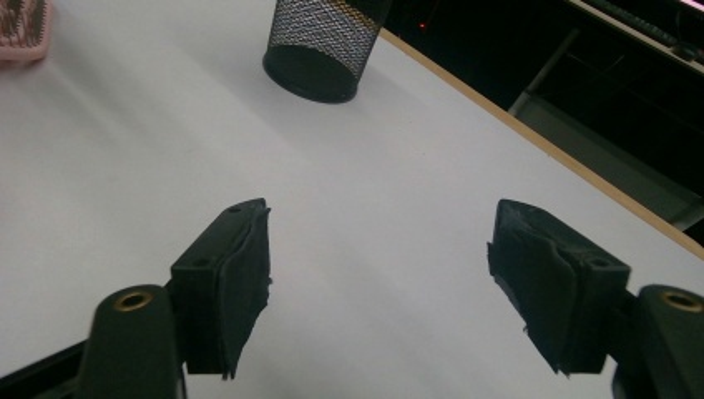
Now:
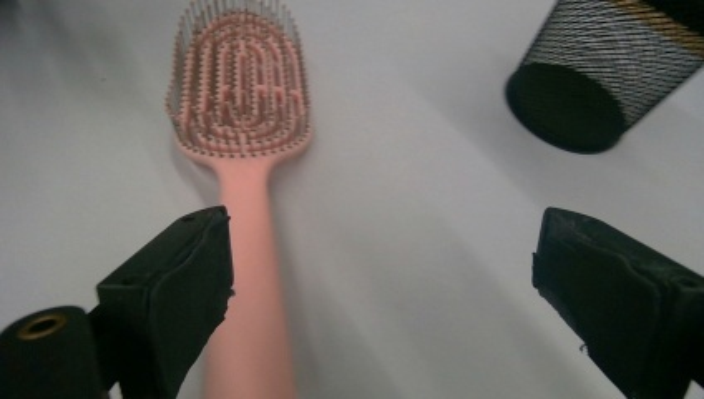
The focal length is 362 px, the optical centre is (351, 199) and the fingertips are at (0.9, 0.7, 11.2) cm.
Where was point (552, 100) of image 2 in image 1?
[297, 62]
